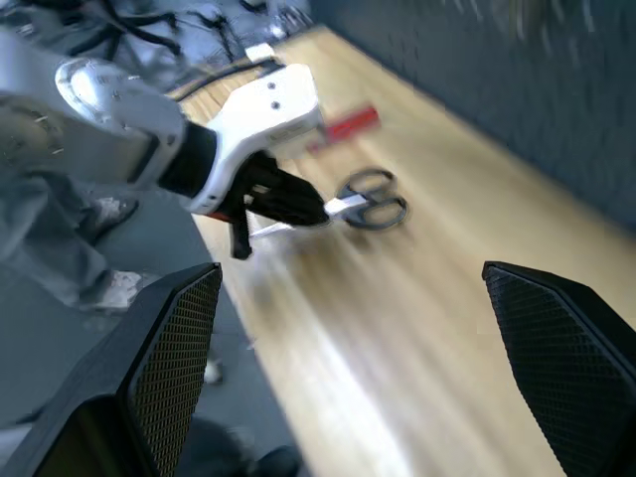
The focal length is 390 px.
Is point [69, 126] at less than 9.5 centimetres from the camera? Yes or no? No
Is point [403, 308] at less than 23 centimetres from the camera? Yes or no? No
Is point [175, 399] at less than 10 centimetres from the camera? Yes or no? Yes
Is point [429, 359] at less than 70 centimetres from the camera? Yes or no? Yes
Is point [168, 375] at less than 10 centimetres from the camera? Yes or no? Yes
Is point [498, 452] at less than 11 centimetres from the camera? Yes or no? No
